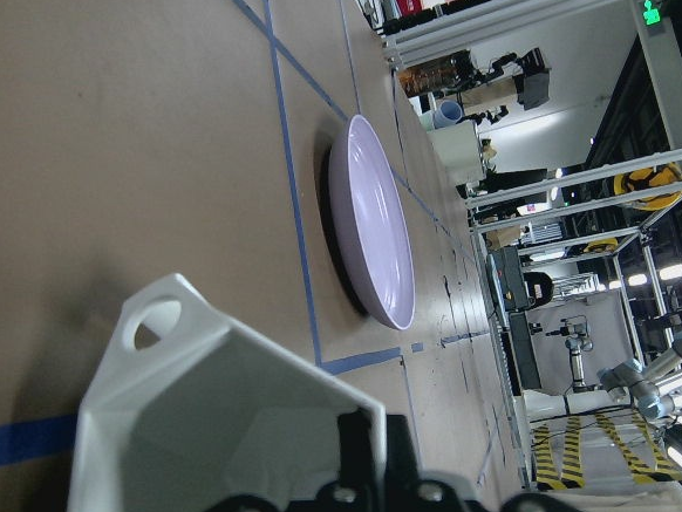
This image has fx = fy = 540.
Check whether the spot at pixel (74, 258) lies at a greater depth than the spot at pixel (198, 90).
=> Nope
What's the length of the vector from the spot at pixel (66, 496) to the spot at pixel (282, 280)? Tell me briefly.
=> Around 0.183m.
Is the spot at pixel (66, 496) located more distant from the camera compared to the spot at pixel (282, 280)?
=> Nope
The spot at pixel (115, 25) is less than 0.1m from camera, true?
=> Nope
